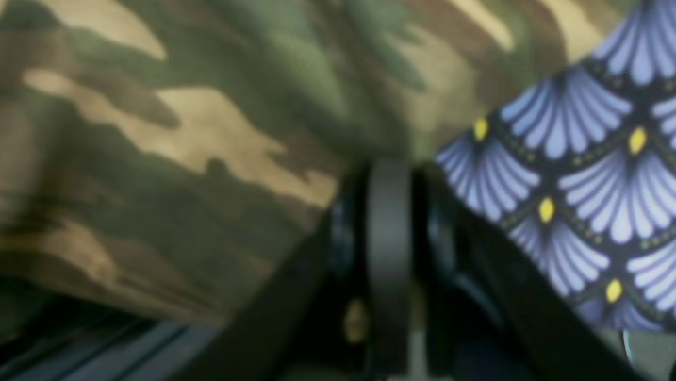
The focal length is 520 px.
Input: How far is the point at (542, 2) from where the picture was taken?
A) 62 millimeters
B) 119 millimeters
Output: B
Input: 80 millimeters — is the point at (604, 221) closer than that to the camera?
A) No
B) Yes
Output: A
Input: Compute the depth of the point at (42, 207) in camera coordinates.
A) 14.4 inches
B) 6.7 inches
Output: B
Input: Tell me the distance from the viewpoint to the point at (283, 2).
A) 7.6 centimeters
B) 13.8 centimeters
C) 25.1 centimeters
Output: B
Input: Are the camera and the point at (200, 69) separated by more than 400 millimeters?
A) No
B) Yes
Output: A
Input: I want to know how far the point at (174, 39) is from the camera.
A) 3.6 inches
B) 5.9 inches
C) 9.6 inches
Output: B
